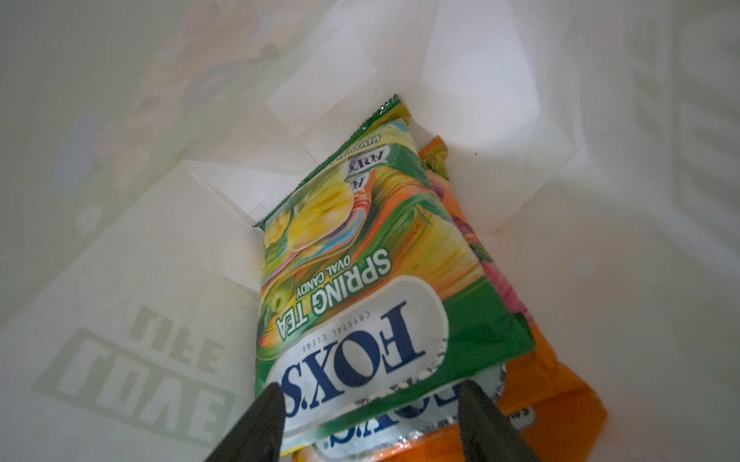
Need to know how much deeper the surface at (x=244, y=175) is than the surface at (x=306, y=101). 3 centimeters farther.
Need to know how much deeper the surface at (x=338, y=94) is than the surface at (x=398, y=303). 5 centimeters farther.
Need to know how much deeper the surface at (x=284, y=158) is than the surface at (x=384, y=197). 5 centimeters farther.
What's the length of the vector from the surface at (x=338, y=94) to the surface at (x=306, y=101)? Just about 2 centimeters.
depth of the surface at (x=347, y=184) It's 15 centimeters away.
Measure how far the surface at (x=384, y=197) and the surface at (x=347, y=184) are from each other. Approximately 3 centimeters.
